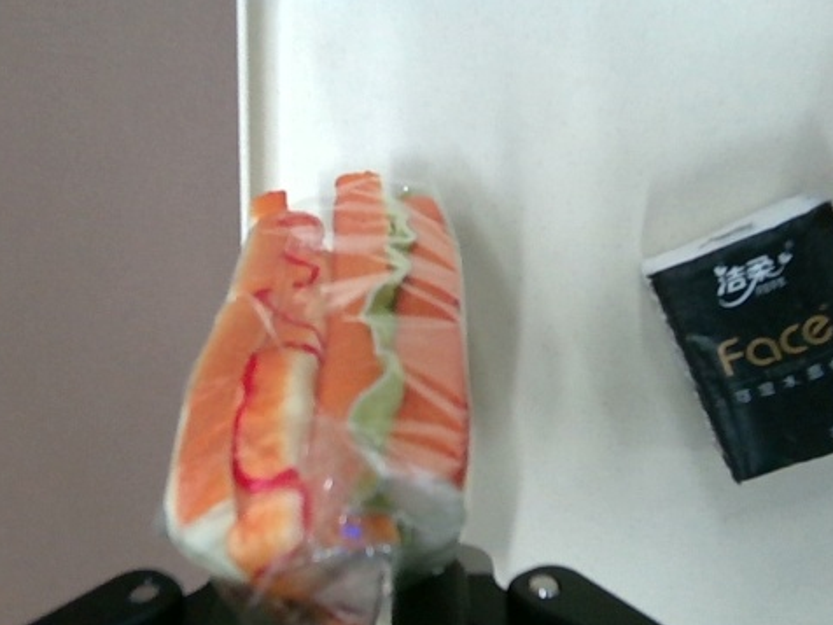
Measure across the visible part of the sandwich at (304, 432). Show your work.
Actual size ≈ 4.7 cm
Edge pixels: (179, 423), (467, 445)
Size in pixels = sqrt((467 - 179)^2 + (445 - 423)^2) = 289 px
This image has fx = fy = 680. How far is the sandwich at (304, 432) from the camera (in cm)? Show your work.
Distance = focal length * actual size / size in pixels = 680 * 4.7 / 289 = 11.1 cm
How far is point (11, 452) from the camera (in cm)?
27.9
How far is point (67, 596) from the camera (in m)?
0.289
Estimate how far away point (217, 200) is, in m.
0.243
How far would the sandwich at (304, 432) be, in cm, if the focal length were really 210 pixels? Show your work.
Distance = focal length * actual size / size in pixels = 210 * 4.7 / 289 = 3.4 cm
